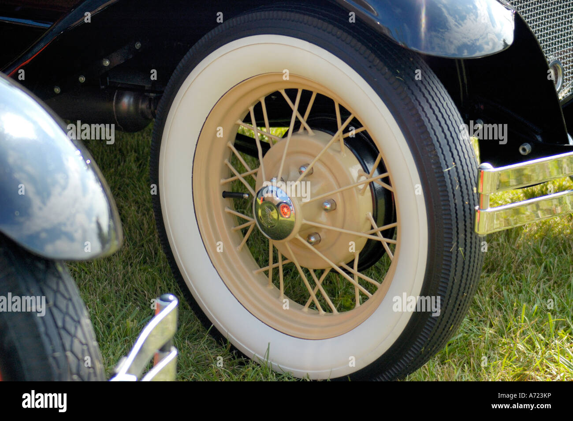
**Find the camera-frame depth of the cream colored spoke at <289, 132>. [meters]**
1.65m

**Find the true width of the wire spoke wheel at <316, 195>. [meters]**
0.74m

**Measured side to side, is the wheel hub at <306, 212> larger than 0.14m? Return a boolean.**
true

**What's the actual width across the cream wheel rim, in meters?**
0.53m

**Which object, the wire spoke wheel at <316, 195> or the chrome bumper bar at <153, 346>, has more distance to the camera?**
the wire spoke wheel

